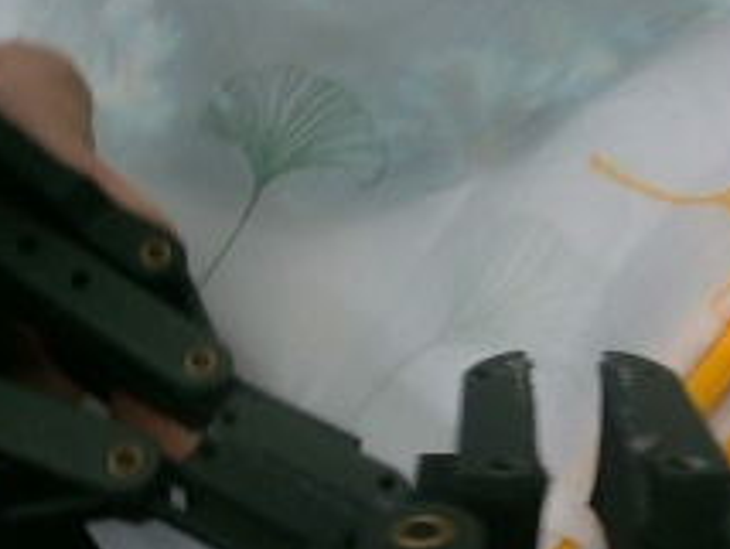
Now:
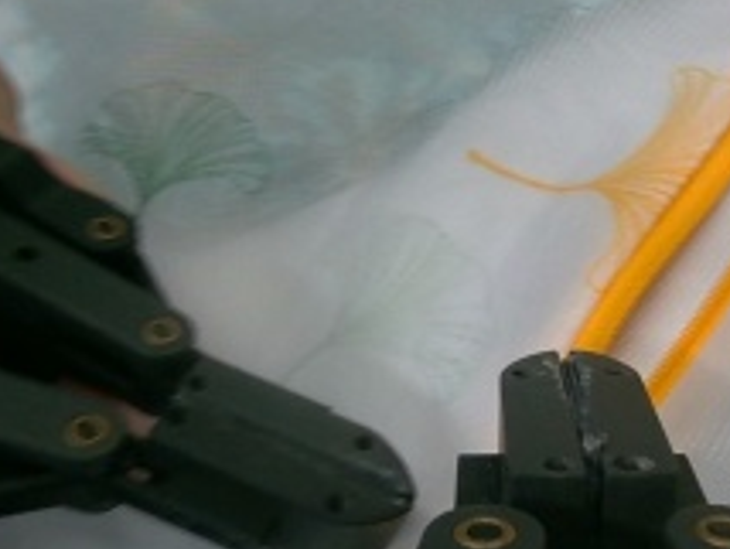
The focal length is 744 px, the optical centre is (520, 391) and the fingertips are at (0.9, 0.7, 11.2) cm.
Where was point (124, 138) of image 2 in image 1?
[242, 121]
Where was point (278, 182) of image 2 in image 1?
[392, 173]
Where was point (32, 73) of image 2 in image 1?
[155, 49]
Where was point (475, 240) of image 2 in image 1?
[593, 247]
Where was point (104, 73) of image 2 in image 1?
[226, 53]
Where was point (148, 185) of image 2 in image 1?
[264, 170]
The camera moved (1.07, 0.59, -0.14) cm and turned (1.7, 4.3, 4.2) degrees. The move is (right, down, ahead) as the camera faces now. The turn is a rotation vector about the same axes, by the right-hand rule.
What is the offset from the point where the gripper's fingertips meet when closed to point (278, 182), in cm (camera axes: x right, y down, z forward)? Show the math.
Match in image 1: (392, 173)
Lens distortion: small
With the camera's turn undone = (392, 173) rotated by (-1.7, -4.3, -4.2) degrees = (320, 205)
Shift in x = 320 - 278 = 42 px
Pixels from centre = 320 - 520 = -200 px
Depth = (focal length * move right - pixels from centre * move ahead) / shift = (744 * 1.07 - (-200) * (-0.14)) / 42 = (796.08 - 28) / 42 = 768.08 / 42 = 18.3 cm
Right of the camera = (x - centre x) * depth / focal length = (278 - 520) * 18.3 / 744 = -6.0 cm
Down from the camera = (y - centre y) * depth / focal length = (182 - 391) * 18.3 / 744 = -5.1 cm
From the fingertips = (right, down, depth) - fingertips = (-6.0, -5.1, 18.3) - (0.9, 0.7, 11.2) = (-6.9, -5.8, 7.1) cm
Between the fingers? no
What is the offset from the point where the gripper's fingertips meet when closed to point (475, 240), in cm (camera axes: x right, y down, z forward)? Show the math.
Match in image 1: (593, 247)
Lens distortion: small
With the camera's turn undone = (593, 247) rotated by (-1.7, -4.3, -4.2) degrees = (527, 267)
Shift in x = 527 - 475 = 52 px
Pixels from centre = 527 - 520 = 7 px
Depth = (focal length * move right - pixels from centre * move ahead) / shift = (744 * 1.07 - 7 * (-0.14)) / 52 = (796.08 - (-0.98)) / 52 = 797.06 / 52 = 15.3 cm
Right of the camera = (x - centre x) * depth / focal length = (475 - 520) * 15.3 / 744 = -0.9 cm
Down from the camera = (y - centre y) * depth / focal length = (240 - 391) * 15.3 / 744 = -3.1 cm
From the fingertips = (right, down, depth) - fingertips = (-0.9, -3.1, 15.3) - (0.9, 0.7, 11.2) = (-1.8, -3.8, 4.1) cm
Between the fingers? no
